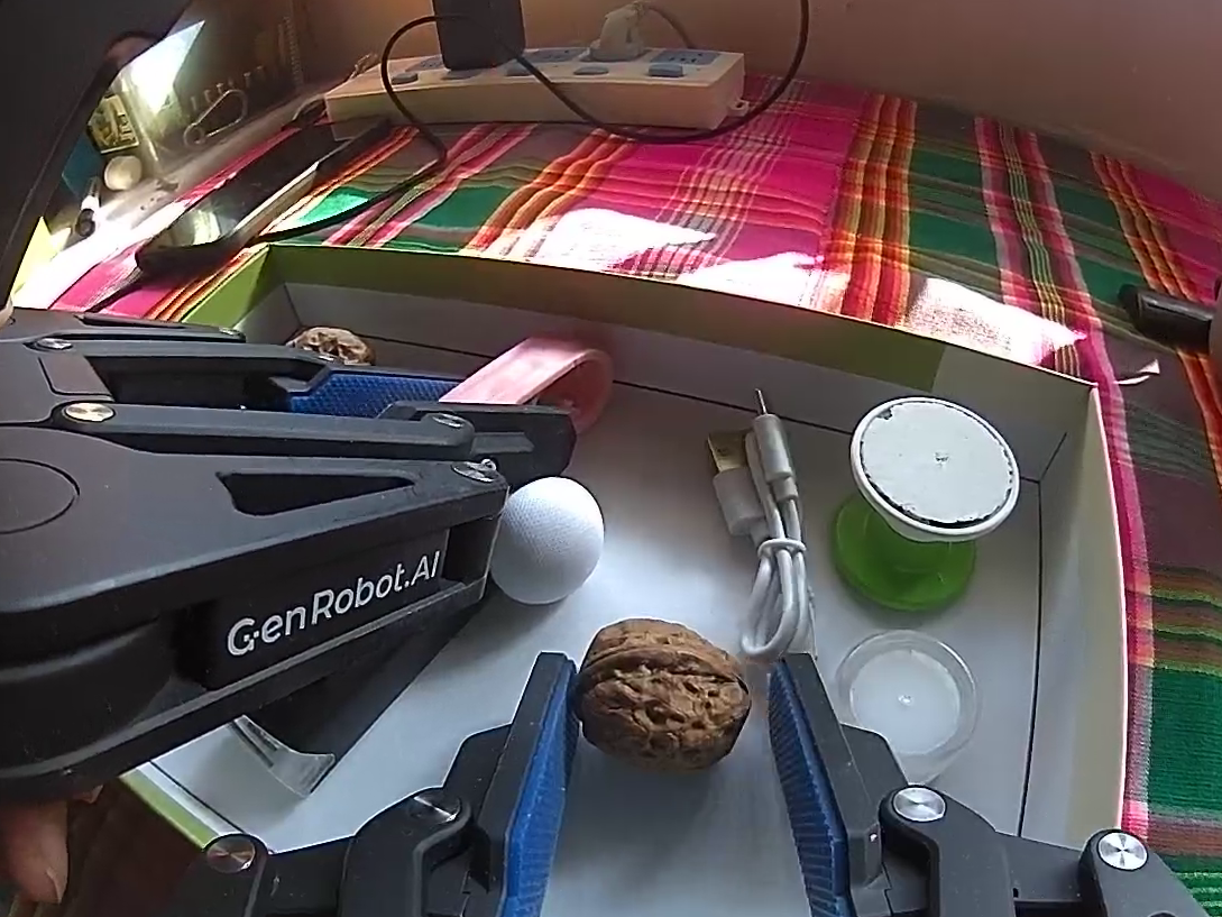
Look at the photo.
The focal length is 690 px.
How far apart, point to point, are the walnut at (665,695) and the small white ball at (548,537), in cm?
Just about 4.1 cm.
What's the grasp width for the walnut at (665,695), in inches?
Somewhere near 1.1 in.
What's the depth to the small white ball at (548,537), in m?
Depth: 0.132 m.
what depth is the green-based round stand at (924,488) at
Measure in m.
The depth is 0.121 m.
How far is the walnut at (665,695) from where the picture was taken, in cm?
Its depth is about 10.7 cm.
